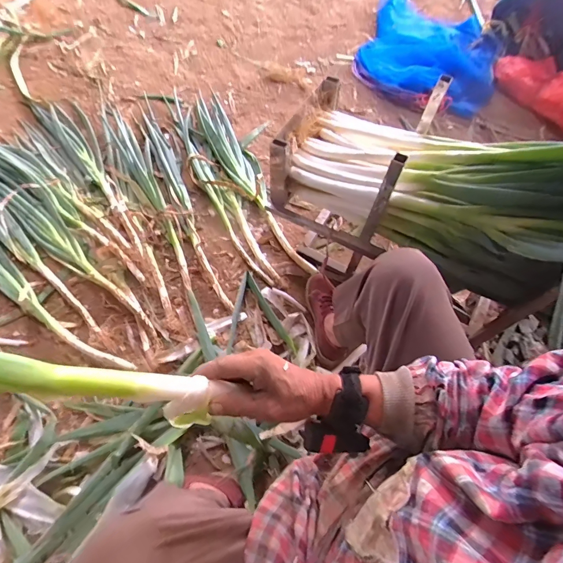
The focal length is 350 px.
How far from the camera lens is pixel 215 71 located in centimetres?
135.1

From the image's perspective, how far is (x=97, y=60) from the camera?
53.95 inches

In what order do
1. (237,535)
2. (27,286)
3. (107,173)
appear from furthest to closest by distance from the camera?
1. (107,173)
2. (27,286)
3. (237,535)

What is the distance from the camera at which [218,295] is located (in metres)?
0.922

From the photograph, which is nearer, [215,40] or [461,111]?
[461,111]

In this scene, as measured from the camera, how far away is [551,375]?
0.302 meters

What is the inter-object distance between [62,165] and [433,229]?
3.627 feet

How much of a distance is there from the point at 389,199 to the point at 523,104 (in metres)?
0.709

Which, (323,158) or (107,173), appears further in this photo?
(107,173)

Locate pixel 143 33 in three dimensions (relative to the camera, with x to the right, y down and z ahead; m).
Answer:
(-0.581, -1.039, 1.463)

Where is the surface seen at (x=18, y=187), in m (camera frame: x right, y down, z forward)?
(-0.766, -0.273, 1.015)

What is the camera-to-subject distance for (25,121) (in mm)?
1195

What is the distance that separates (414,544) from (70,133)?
140.1 centimetres

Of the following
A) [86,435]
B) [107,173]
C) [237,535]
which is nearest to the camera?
[237,535]

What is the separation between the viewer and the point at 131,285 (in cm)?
92.4

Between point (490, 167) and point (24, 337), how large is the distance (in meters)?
1.097

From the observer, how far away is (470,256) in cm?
68.0

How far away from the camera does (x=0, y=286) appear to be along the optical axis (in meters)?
0.906

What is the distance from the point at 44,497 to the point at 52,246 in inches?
24.18

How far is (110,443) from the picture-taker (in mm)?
737

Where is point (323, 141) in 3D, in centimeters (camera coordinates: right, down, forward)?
(9.7, -31.8, 79.6)

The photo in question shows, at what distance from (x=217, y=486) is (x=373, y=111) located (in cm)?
122.1
